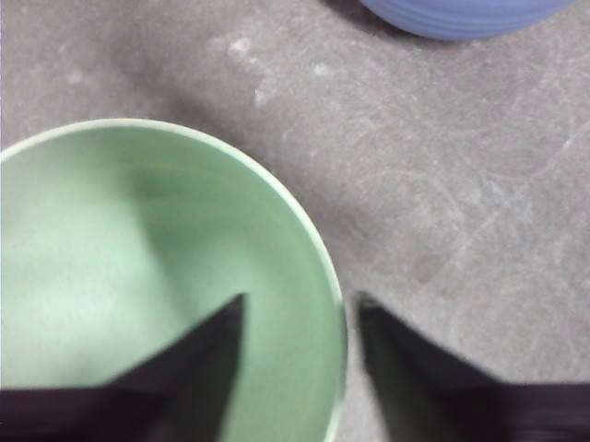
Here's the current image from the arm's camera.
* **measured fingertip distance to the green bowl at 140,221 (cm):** 10
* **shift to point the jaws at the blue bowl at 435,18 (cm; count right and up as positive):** +6, +9
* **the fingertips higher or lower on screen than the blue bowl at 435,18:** lower
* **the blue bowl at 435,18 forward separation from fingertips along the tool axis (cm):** 9
